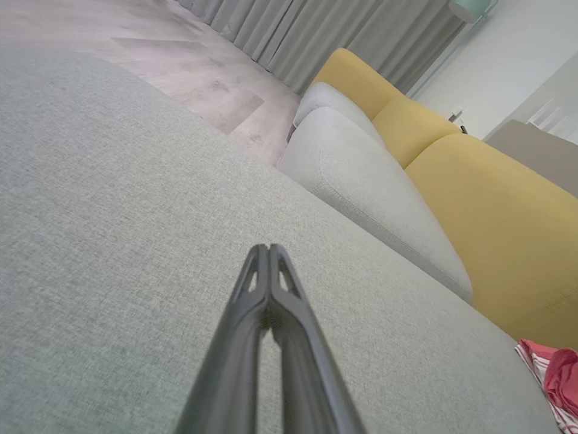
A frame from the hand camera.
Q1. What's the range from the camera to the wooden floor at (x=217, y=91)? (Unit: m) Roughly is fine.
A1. Around 1.7m

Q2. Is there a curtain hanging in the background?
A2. Yes, there is.

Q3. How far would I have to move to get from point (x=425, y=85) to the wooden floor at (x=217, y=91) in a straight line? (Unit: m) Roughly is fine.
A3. Around 2.3m

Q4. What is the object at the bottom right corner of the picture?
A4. It is a piece of red and white fabric.

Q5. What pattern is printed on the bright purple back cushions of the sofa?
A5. The sofa's back cushions are not purple but plain yellow, with no printed pattern.

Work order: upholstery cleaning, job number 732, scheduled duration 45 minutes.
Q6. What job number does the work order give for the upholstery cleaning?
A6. Job number 732

